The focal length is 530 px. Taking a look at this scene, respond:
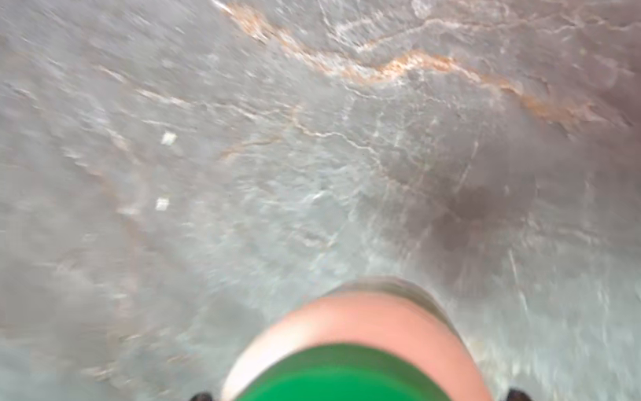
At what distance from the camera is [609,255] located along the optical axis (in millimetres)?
200

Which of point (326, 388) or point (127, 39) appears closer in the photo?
point (326, 388)

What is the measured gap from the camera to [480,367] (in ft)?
0.697

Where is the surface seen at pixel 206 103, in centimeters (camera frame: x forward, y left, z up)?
(25.3, 5.4, 4.5)

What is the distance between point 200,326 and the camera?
0.248 m

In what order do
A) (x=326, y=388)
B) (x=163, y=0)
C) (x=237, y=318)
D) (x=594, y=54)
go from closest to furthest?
1. (x=326, y=388)
2. (x=594, y=54)
3. (x=237, y=318)
4. (x=163, y=0)

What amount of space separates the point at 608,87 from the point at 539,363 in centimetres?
10.4

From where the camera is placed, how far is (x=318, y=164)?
0.236 m

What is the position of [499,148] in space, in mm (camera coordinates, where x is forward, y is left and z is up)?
(214, -74, 21)

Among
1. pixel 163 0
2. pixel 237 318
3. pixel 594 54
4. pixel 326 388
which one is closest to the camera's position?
pixel 326 388

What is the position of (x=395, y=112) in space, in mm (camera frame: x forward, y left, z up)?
(227, -33, 37)

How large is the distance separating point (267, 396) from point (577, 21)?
0.199 meters

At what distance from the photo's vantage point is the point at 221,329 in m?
0.245

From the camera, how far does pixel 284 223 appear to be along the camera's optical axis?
0.239 meters

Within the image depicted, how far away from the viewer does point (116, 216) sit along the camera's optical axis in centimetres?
26.4

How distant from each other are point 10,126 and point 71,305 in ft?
0.313

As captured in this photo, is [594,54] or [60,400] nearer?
[594,54]

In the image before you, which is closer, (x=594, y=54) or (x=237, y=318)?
(x=594, y=54)

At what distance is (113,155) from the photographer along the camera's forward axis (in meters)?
0.266

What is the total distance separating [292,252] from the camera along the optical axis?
0.237m

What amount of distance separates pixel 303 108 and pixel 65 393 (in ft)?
0.543

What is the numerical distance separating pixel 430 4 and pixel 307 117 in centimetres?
7.2

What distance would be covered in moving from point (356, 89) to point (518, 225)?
0.087 m
